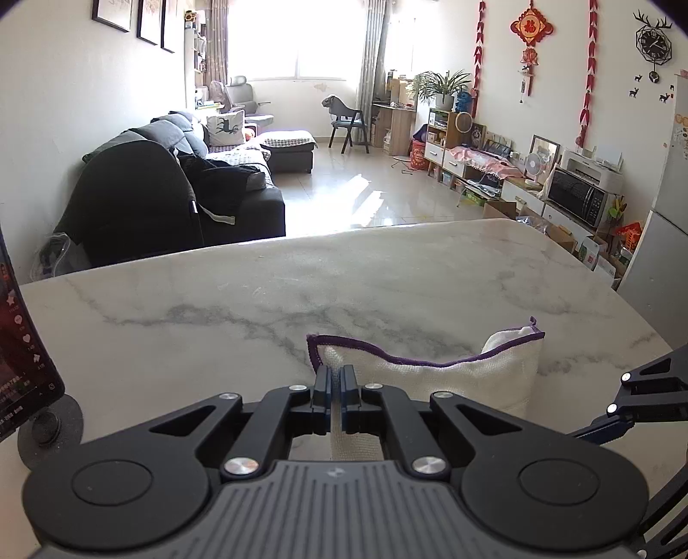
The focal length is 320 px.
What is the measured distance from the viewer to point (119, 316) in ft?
0.949

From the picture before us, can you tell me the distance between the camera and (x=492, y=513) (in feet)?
0.138

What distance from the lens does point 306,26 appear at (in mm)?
3322

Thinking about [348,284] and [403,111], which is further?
[403,111]

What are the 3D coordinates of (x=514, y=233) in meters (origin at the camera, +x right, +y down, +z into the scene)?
(0.316, -0.110, 0.496)

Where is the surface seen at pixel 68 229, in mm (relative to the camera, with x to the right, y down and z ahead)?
(-823, -206, 713)

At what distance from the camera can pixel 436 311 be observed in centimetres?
32.1

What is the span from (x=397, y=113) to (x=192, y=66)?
270.3cm

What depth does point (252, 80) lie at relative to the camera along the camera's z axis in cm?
368.4

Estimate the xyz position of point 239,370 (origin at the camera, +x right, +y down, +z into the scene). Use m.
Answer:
(-0.079, 0.061, 0.251)

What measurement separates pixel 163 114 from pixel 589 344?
9.783ft

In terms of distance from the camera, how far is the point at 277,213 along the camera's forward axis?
109.8 cm

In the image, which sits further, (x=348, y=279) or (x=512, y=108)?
(x=512, y=108)

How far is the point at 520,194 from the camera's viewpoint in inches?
81.92

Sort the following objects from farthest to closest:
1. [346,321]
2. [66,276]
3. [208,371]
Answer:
1. [66,276]
2. [346,321]
3. [208,371]

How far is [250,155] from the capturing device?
2.323 meters

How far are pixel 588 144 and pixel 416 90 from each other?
88.05 inches

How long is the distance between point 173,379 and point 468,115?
3439 millimetres

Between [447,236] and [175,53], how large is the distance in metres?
3.341

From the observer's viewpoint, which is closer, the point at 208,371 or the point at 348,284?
the point at 208,371

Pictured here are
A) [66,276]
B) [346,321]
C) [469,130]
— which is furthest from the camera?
[469,130]

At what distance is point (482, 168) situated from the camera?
2.437 m

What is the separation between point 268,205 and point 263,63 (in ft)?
12.983
